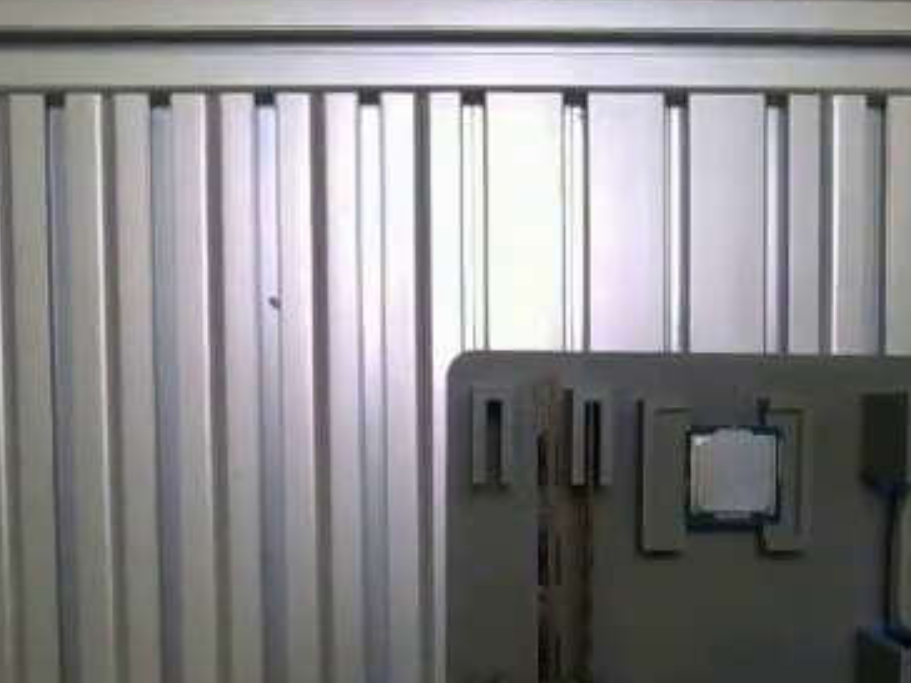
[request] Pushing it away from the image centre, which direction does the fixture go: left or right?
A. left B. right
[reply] B
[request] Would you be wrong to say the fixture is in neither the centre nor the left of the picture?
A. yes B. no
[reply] B
